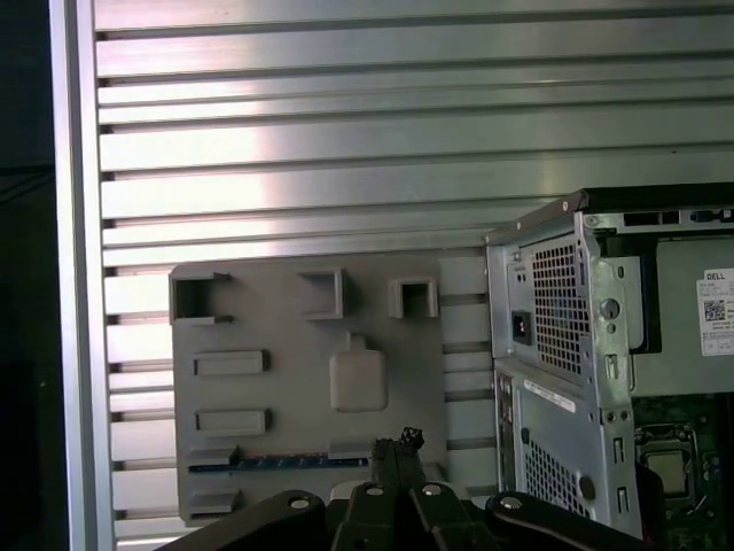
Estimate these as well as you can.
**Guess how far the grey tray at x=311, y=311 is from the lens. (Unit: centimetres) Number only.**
36.9

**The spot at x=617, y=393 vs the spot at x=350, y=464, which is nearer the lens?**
spot at x=617, y=393

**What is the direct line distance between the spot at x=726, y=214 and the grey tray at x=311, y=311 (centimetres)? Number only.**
27.2

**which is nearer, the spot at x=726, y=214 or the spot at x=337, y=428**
spot at x=726, y=214

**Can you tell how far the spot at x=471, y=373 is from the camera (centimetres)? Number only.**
37.8

